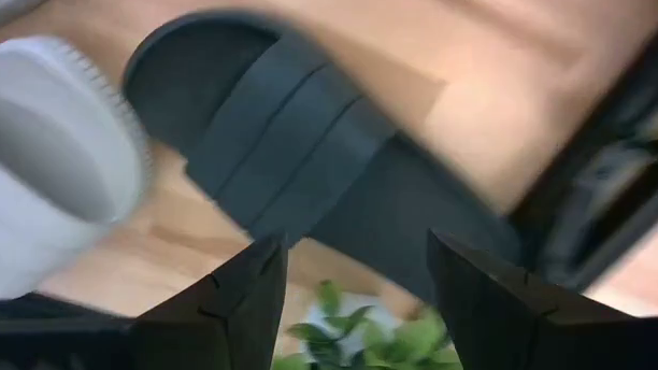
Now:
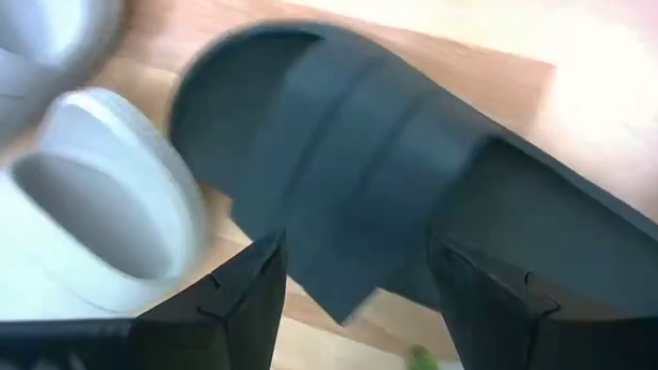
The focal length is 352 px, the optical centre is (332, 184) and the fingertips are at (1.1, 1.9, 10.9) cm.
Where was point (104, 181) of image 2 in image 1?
[43, 124]
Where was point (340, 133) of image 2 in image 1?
[288, 123]
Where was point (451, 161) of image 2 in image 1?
[366, 151]
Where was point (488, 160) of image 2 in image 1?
[388, 151]
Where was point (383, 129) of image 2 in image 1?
[323, 123]
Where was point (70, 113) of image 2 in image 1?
[12, 59]
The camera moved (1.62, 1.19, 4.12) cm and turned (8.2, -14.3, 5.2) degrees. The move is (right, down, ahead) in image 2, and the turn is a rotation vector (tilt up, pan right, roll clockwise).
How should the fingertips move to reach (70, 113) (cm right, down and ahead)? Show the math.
Match in image 1: (12, 59)
Lens distortion: small
Corrected for the turn = (12, 59) rotated by (-8.2, 14.3, -5.2) degrees = (146, 149)
Shift in x = 146 - 70 = 76 px
Pixels from centre = 146 - 332 = -186 px
Depth = (focal length * move right - pixels from centre * move ahead) / shift = (352 * 1.62 - (-186) * 4.12) / 76 = (570.24 - (-766.32)) / 76 = 1336.56 / 76 = 17.6 cm
Right of the camera ≈ -13.3 cm
Down from the camera ≈ -3.6 cm
From the fingertips = (right, down, depth) - fingertips = (-13.3, -3.6, 17.6) - (1.1, 1.9, 10.9) = (-14.4, -5.5, 6.7) cm
Would the fingertips close on that exact spot? no
